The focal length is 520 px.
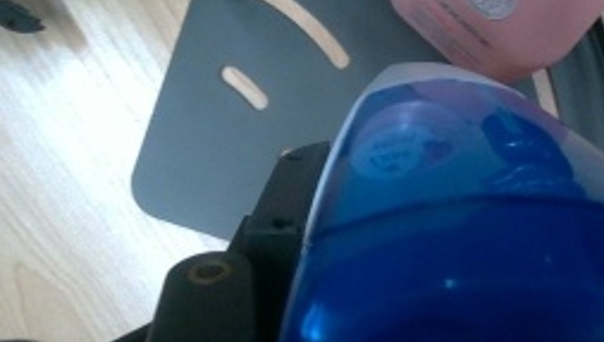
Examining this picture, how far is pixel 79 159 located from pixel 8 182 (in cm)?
3.3

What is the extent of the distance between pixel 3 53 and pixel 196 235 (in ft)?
0.387

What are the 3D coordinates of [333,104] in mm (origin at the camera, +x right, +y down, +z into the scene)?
(15, -30, 232)

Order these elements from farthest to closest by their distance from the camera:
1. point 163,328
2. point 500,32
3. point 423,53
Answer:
point 423,53 > point 500,32 > point 163,328

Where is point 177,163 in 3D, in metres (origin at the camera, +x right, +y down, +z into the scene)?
(-0.054, -0.003, 0.238)

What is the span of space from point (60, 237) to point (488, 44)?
7.83 inches

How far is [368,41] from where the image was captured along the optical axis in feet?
0.756

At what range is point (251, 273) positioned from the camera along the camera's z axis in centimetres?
8.1

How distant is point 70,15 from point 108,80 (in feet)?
0.110

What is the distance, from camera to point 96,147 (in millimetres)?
244

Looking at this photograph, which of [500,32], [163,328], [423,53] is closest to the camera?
[163,328]

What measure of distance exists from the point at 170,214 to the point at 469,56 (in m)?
0.143

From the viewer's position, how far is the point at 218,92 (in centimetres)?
23.6

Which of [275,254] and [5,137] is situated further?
[5,137]

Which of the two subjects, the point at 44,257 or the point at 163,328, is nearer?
the point at 163,328

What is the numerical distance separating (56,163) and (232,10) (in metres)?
0.104

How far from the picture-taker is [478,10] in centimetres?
14.9

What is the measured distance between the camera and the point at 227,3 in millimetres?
236

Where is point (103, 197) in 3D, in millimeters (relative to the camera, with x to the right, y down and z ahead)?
(-87, 12, 244)

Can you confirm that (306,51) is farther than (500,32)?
Yes

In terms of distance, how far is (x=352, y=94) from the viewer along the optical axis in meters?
0.231

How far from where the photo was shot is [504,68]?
0.569 ft

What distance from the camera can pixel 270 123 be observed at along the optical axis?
0.769 ft
